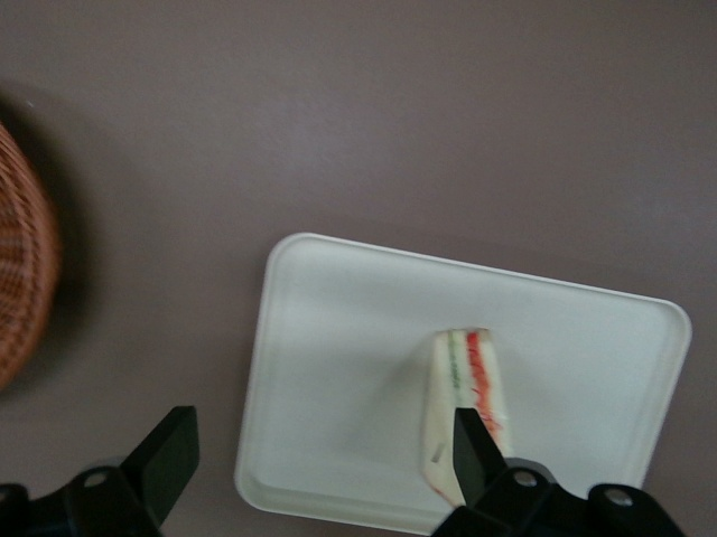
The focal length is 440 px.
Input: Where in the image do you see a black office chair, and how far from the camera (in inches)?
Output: There isn't a black office chair in this view.
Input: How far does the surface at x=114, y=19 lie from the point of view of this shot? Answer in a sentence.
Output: I'd estimate 13.4 inches.
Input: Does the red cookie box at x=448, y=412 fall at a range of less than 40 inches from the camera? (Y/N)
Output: I can't see the red cookie box here.
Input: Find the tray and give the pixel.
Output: x=336, y=369
